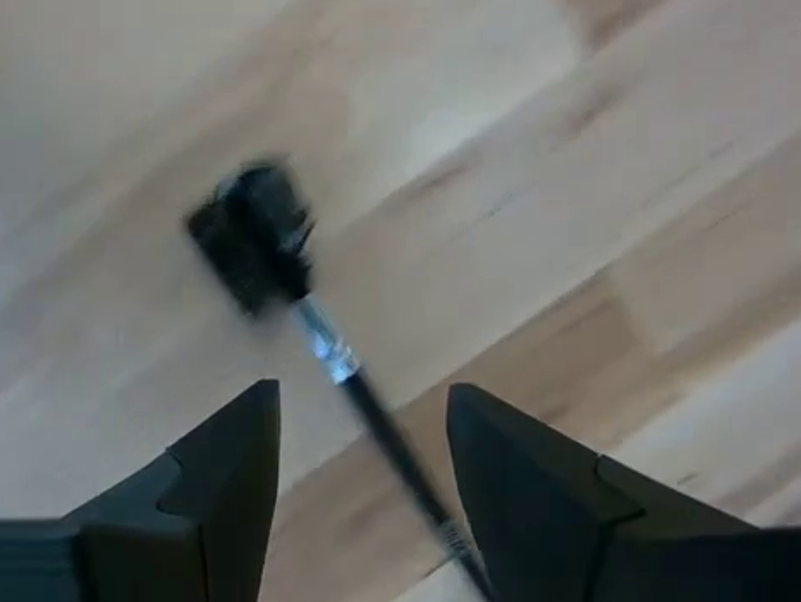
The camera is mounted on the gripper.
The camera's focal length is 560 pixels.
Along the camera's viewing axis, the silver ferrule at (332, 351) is 13 cm out.
